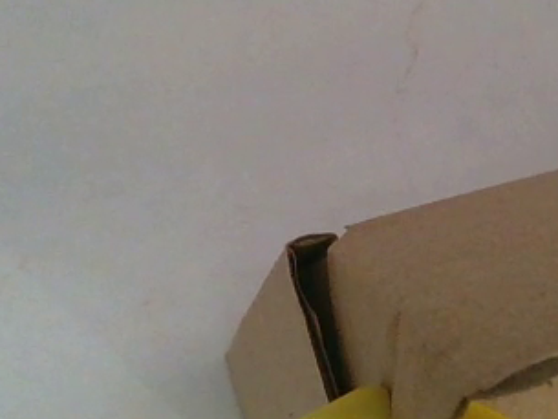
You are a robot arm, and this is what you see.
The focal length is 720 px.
the spot at <105, 211> distance from viewpoint (mm):
262
the spot at <423, 59> camera distance (mm):
292
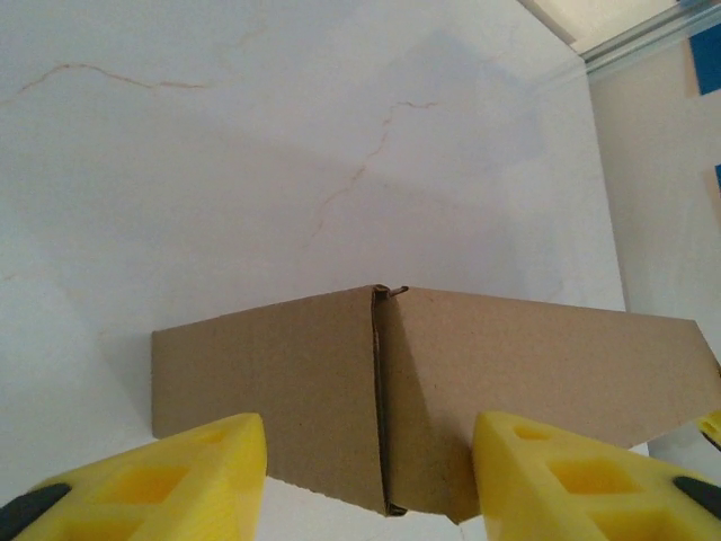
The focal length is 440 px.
the spot at <693, 460> distance from viewpoint (mm):
633
the spot at <691, 54> camera distance (mm):
667
